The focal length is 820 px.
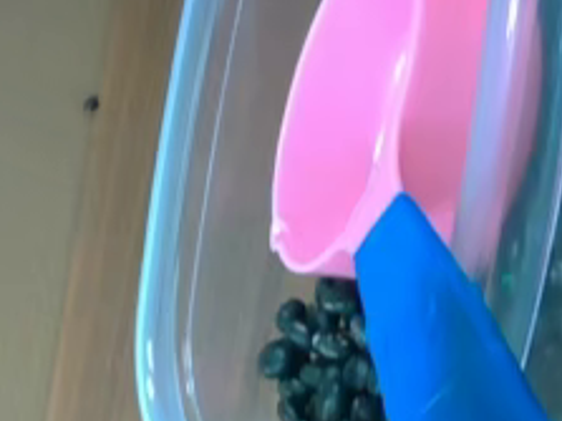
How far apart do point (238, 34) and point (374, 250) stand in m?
0.10

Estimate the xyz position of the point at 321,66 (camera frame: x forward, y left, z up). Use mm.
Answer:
(185, -10, 32)

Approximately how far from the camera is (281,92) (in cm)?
21.4

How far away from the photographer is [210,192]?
0.21 m

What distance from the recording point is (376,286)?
0.12 m

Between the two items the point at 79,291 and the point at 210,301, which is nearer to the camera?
the point at 210,301

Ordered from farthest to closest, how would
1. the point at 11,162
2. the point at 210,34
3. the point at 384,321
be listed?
the point at 11,162 > the point at 210,34 > the point at 384,321

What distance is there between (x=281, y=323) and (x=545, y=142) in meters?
0.12

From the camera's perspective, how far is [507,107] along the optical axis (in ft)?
0.38

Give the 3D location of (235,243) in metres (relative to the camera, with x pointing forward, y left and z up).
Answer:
(0.215, 0.011, -0.008)

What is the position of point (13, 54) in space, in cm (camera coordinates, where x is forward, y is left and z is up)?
(47.5, 14.7, 8.8)

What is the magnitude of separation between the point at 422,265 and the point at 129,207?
0.35m

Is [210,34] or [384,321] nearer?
[384,321]

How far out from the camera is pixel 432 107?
0.14m

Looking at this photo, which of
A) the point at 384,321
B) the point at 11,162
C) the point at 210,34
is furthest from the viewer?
the point at 11,162

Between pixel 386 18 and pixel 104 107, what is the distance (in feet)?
1.17

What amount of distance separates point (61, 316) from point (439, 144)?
41.6 centimetres

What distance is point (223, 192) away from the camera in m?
0.21

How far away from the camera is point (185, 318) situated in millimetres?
212

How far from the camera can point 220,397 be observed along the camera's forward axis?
206 mm

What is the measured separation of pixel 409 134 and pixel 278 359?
3.64 inches

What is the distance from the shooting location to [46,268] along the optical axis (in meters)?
0.50

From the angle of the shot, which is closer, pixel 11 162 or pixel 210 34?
pixel 210 34
